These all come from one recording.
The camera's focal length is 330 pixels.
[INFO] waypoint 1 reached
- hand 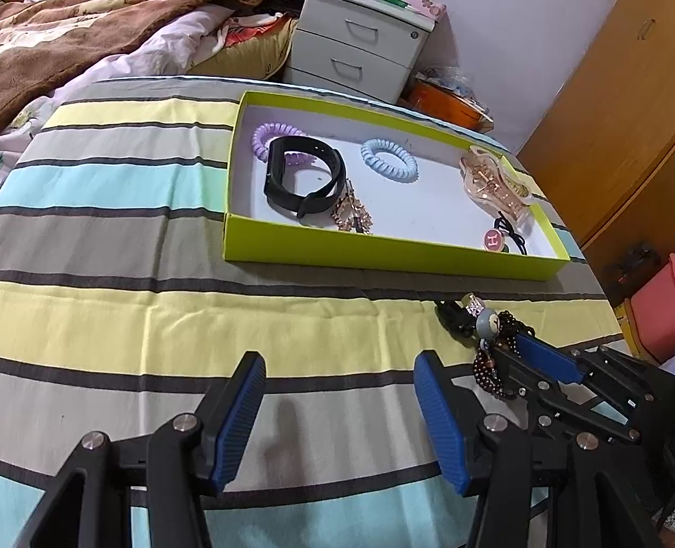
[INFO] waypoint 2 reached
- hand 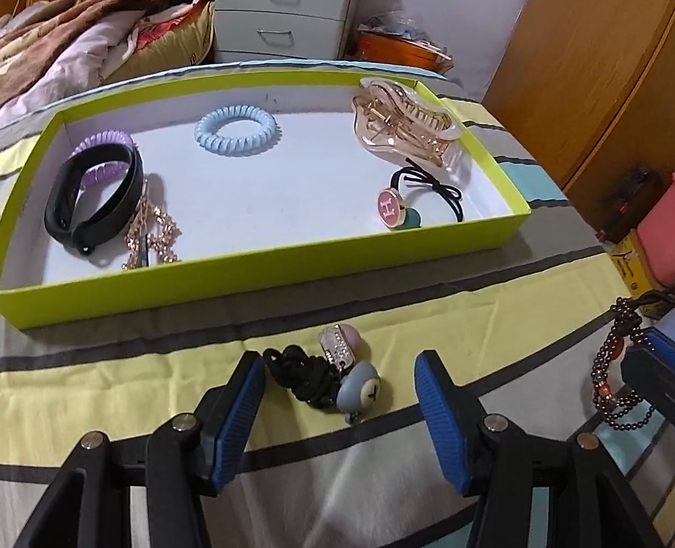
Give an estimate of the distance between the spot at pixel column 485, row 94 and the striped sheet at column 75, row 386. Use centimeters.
160.4
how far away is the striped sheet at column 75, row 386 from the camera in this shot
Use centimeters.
10.0
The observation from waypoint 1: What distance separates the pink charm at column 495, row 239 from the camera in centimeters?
24.5
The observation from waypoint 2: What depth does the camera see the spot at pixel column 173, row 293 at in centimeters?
12.1
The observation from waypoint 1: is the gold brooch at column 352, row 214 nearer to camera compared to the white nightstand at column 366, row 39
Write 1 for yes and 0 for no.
1
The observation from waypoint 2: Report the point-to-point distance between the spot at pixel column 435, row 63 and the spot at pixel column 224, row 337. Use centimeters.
121.5
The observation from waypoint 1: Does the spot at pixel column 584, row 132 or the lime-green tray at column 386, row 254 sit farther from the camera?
spot at pixel column 584, row 132
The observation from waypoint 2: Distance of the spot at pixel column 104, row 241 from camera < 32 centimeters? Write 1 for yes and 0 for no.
1
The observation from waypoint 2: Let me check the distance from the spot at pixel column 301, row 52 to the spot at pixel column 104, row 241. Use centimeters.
92.1
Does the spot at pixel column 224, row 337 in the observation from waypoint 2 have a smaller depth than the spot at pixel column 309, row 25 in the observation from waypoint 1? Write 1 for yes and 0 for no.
1
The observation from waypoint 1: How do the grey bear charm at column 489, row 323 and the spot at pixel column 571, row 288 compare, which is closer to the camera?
grey bear charm at column 489, row 323
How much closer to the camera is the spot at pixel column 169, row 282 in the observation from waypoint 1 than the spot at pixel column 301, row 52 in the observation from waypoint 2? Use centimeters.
64.9
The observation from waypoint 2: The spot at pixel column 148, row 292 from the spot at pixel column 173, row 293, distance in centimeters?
1.1
